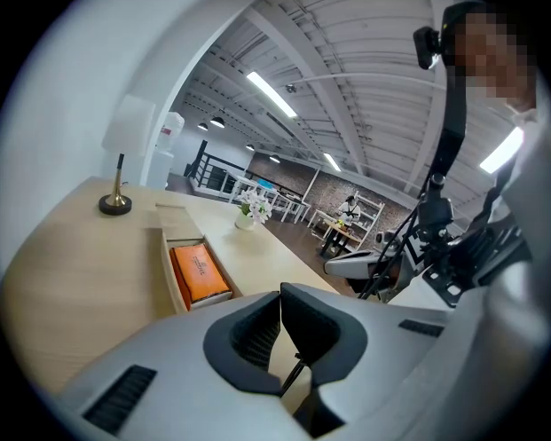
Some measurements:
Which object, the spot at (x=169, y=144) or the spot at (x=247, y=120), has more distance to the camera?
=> the spot at (x=247, y=120)
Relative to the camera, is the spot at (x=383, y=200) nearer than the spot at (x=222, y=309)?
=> nope
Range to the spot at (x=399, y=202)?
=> about 3.24 meters
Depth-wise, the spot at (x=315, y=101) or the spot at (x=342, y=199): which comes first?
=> the spot at (x=315, y=101)
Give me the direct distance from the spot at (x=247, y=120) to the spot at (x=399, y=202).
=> about 5.65 meters
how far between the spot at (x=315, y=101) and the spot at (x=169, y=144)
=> about 2.61 meters
